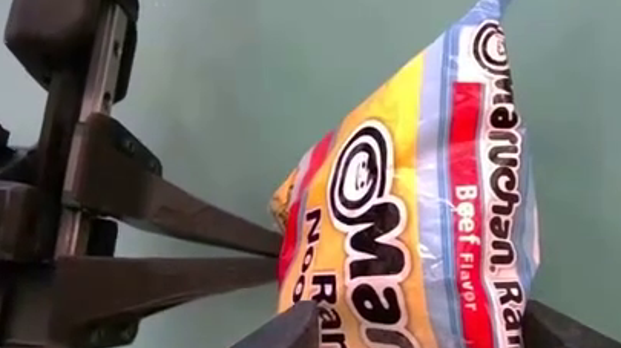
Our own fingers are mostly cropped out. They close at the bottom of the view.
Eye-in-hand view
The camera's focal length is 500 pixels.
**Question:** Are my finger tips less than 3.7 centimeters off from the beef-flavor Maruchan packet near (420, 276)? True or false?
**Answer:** True

